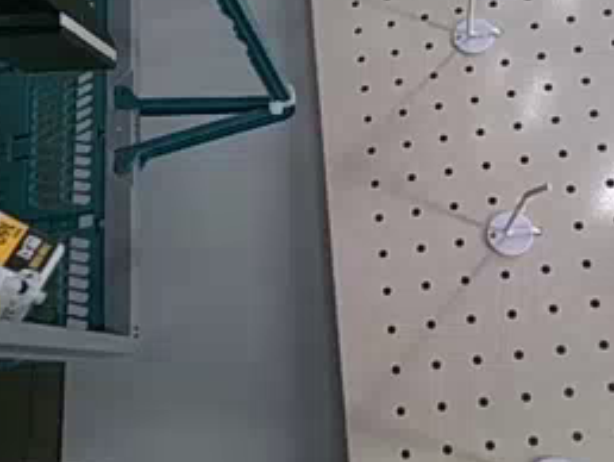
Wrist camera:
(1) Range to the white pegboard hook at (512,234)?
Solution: 37 cm
